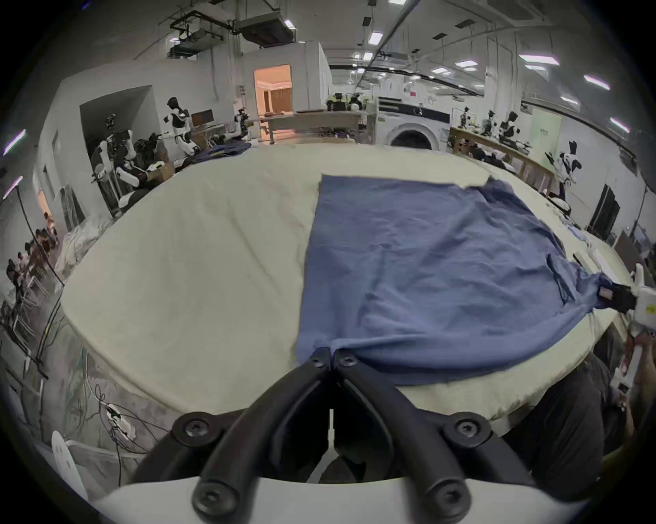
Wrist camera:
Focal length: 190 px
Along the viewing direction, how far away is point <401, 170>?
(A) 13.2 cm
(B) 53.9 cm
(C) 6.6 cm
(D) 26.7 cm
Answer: (B)
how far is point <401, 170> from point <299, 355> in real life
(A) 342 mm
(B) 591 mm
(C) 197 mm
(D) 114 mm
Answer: (B)
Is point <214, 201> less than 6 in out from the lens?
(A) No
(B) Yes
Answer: (A)
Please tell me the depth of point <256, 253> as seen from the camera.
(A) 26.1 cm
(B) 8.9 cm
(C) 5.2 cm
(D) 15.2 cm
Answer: (A)
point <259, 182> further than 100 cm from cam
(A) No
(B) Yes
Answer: (A)
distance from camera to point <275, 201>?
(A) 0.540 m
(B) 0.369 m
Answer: (B)
